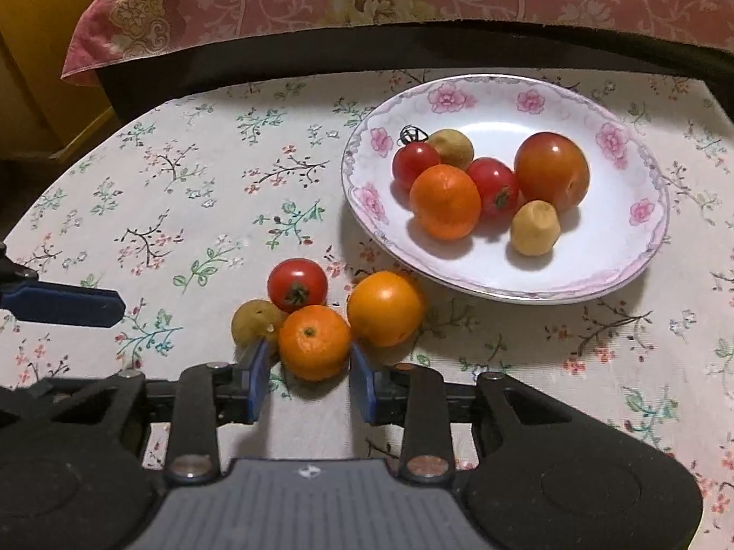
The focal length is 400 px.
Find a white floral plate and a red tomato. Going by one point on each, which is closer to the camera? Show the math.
White floral plate: at (629, 256), depth ~ 13.8 cm
Red tomato: at (297, 284), depth ~ 17.8 cm
Depths: 13.8 < 17.8
Closer: white floral plate
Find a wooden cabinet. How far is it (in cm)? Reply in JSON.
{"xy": [8, 41], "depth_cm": 52.1}
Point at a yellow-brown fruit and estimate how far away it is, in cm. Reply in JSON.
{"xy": [253, 323], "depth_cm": 17.3}
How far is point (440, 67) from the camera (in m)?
0.294
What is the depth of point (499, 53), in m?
0.263
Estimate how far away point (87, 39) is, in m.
0.366
